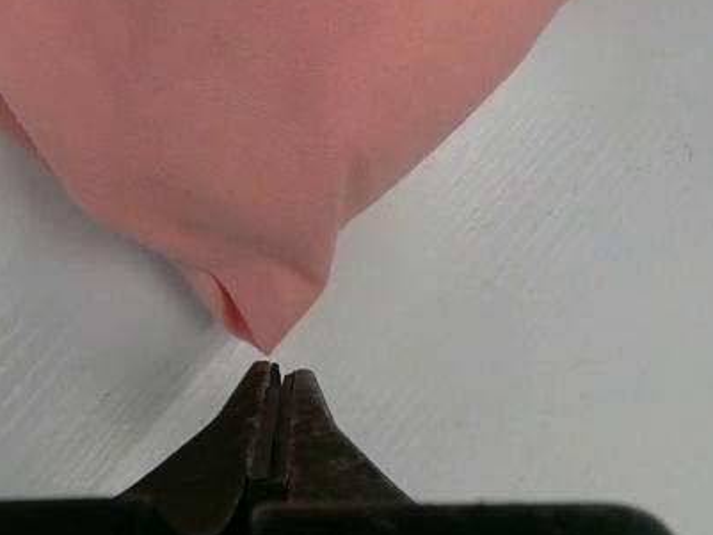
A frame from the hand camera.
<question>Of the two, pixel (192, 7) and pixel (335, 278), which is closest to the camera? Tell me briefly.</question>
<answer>Weighing pixel (192, 7) against pixel (335, 278) for camera distance, the nearer is pixel (192, 7).</answer>
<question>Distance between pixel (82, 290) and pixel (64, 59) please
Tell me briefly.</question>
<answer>Pixel (64, 59) lies at a distance from pixel (82, 290) of about 55mm.</answer>
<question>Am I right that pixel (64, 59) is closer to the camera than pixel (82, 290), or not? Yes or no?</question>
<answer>yes</answer>
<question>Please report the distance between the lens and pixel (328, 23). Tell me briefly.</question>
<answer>In camera coordinates, pixel (328, 23) has a depth of 127mm.</answer>
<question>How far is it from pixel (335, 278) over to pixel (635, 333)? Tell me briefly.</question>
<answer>Measured point to point, pixel (335, 278) and pixel (635, 333) are 106mm apart.</answer>
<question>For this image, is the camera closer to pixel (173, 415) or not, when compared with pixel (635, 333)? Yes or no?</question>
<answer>yes</answer>
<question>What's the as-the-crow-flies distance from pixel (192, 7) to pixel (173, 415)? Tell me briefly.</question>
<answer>Straight-line distance, pixel (192, 7) to pixel (173, 415): 98mm.</answer>
